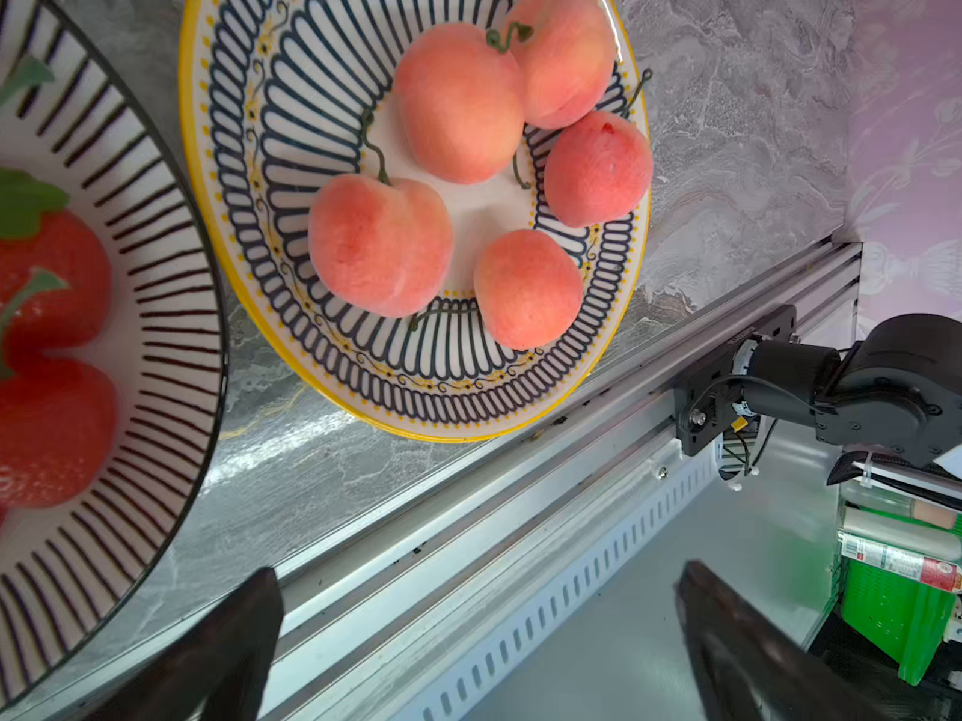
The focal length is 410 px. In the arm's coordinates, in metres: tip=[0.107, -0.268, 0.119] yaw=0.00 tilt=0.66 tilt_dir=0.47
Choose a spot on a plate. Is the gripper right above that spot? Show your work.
Plate: pixel (287, 68)
Spot straight below the gripper: (343, 432)
Error right in the image ≈ -0.015 m
Error up in the image ≈ 0.133 m
Image right, in the arm's axes = (cos(yaw), sin(yaw)) = (cos(0.00), sin(0.00)) = (1.000, 0.000)
Image up, in the arm's axes = (-sin(yaw), cos(yaw)) = (0.000, 1.000)
Move = error right × image right + error up × image up = -0.015 × (1.000, 0.000) + 0.133 × (0.000, 1.000) = (-0.015, 0.133) m
New position = tip + move = (0.107, -0.268) + (-0.015, 0.133) = (0.092, -0.135) m
Distance to move = √((-0.015)² + 0.133²) = 0.134 m
Lined up (within 0.02 m)? 0.134 ≥ 0.02, so no
